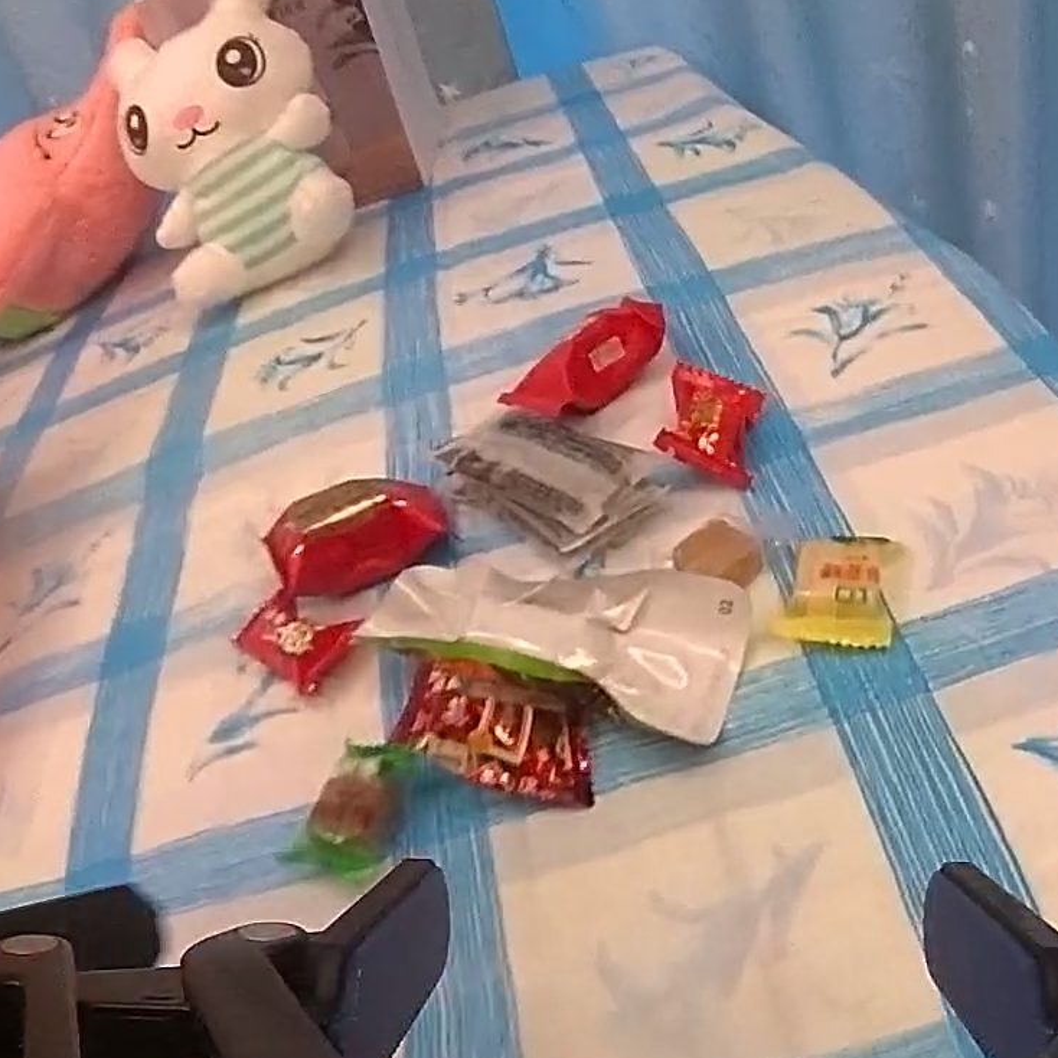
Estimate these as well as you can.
Question: Taking the white plush rabbit as the fixed target, in which direction, right or left, must the yellow candy at (x=841, y=594) travel within the frame?
(1) left (2) right
Answer: 1

Question: Would carrying the yellow candy at (x=841, y=594) to the brown box at (x=358, y=46) move it farther from the camera or closer to the camera?
(1) farther (2) closer
Answer: 1

Question: If the robot picked up the grey sachet, which horizontal direction would it need to carry it to reach the yellow candy at (x=841, y=594)?
(1) right (2) left
Answer: 1

Question: Compared to the brown box at (x=358, y=46), is the silver-green pouch more to the left or to the right in this photo?
(1) right (2) left
Answer: 1

Question: Which side of the image should the green candy at (x=350, y=818) move toward to become horizontally centred?
(1) left (2) right
Answer: 2

Question: Which way in the image, up or down, should the robot move the brown box at (x=358, y=46) to put it at the green candy at (x=350, y=818)?
(1) down (2) up
Answer: 1

